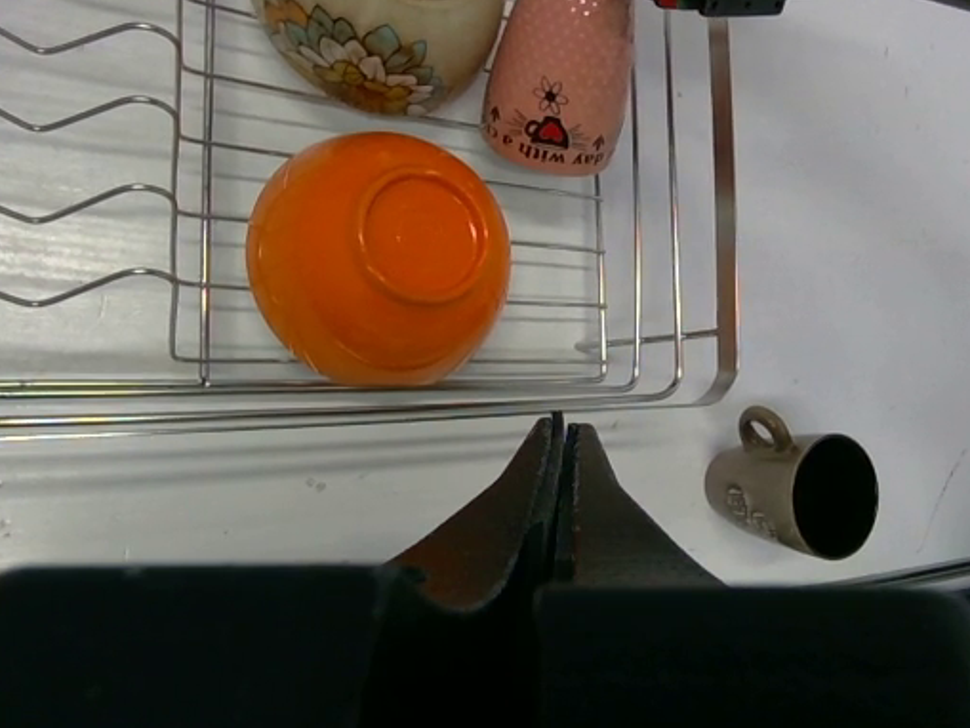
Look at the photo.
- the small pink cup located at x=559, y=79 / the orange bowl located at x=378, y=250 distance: 11.2 cm
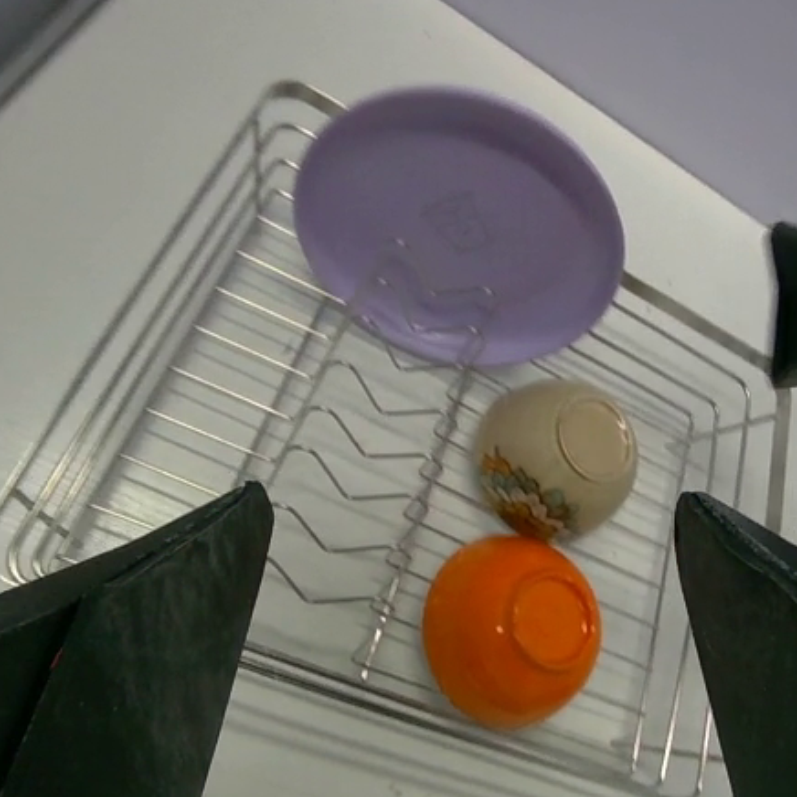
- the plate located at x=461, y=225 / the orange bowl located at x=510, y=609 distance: 22.9 cm
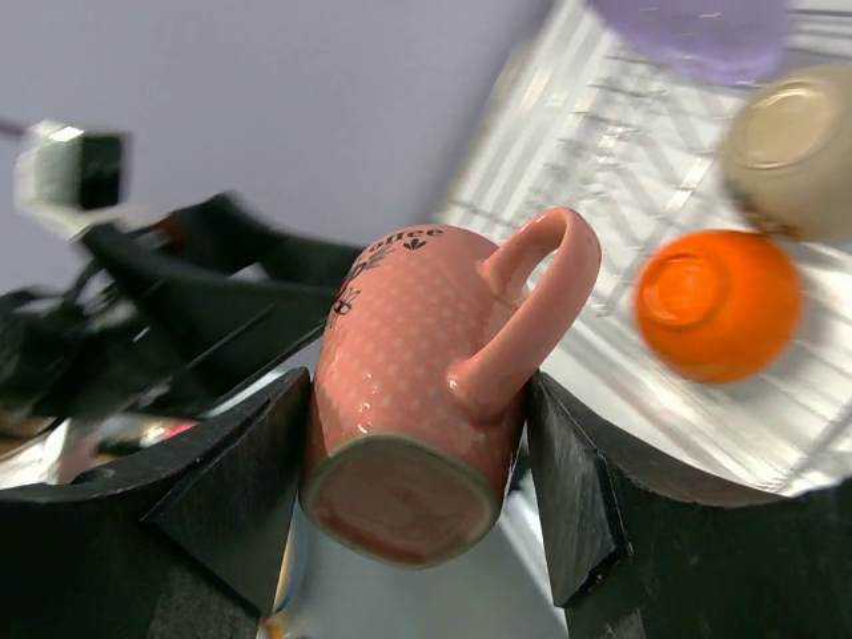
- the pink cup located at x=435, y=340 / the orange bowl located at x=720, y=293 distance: 28.5 cm
